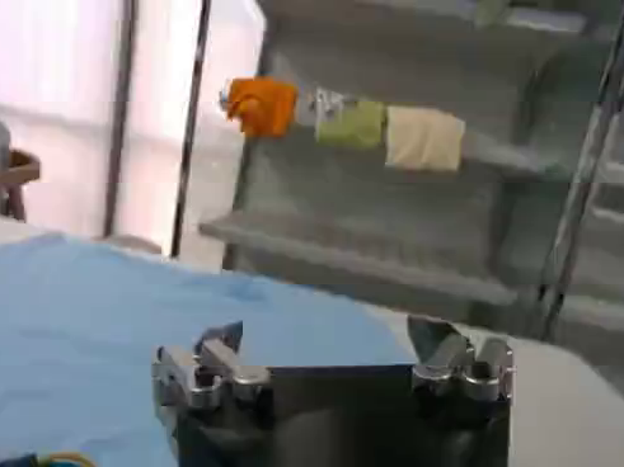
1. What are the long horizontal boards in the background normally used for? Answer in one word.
Storage
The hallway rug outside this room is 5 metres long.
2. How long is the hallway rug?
5 metres
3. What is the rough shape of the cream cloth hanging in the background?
Roughly rectangular
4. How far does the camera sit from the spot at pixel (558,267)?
41.1in.
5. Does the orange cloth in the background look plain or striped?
Plain, with no stripes
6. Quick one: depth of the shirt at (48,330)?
15.9in.
